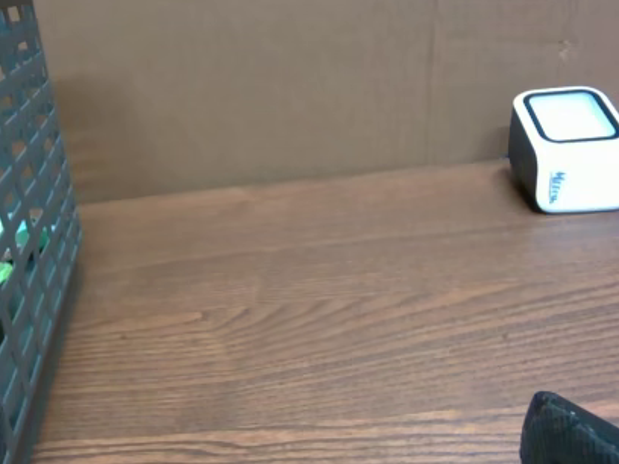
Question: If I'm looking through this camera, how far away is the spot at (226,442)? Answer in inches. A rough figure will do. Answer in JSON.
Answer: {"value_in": 11}

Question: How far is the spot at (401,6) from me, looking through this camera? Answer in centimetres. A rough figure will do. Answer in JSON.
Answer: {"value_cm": 56}

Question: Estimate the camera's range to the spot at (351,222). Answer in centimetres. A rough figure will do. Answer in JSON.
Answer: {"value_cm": 52}

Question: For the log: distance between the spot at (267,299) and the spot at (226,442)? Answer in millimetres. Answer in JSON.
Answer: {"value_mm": 141}

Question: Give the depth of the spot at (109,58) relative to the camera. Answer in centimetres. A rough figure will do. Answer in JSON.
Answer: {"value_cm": 56}

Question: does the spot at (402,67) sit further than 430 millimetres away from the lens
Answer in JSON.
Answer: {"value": true}

